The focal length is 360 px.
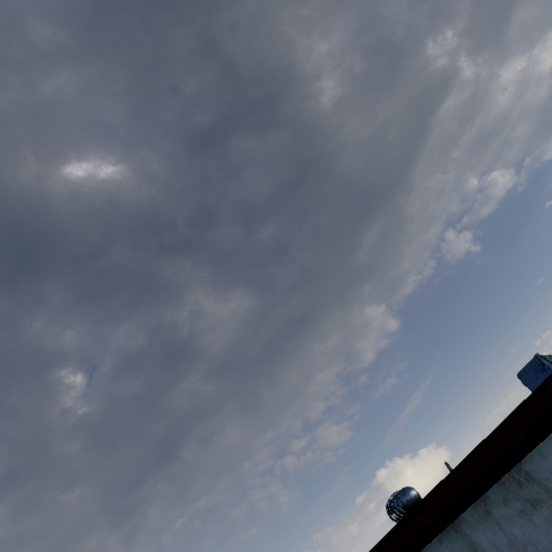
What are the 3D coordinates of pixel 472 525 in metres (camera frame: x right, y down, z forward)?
(1.68, 2.18, 3.30)

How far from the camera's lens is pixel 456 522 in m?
3.38

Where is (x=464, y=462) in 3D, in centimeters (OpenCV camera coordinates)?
(163, 165, 334)

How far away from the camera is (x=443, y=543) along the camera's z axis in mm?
3414

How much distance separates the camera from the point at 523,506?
3.10 metres

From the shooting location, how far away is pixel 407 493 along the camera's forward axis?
590 centimetres

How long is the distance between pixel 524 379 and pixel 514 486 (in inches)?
106

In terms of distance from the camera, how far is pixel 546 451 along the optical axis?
3062mm

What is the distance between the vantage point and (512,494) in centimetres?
315

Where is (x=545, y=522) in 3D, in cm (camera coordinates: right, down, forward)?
(206, 192, 300)

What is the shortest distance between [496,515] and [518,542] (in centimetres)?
21

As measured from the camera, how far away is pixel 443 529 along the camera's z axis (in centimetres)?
338

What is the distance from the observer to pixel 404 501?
19.1 feet

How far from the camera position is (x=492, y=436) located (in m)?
3.24
